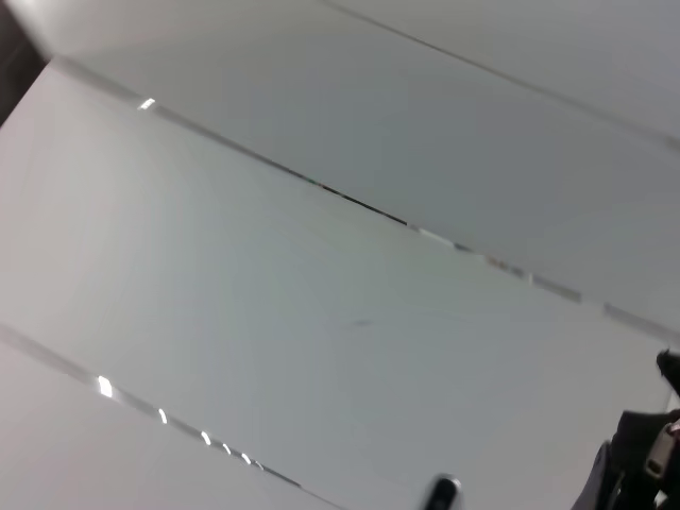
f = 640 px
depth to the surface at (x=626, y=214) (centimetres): 68
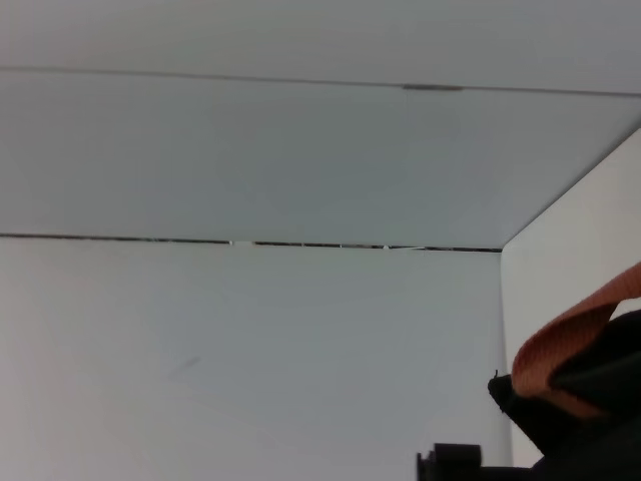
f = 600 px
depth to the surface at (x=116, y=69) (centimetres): 46
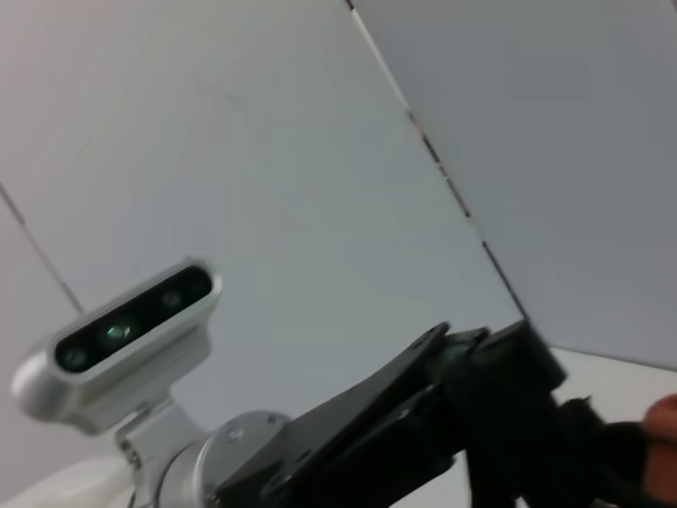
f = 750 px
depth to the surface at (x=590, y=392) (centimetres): 71
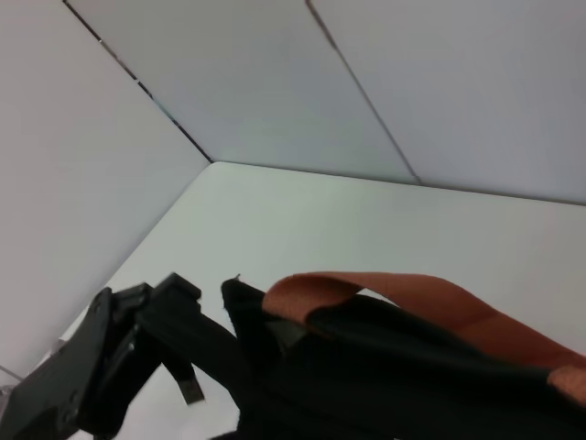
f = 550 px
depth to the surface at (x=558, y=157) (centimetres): 41
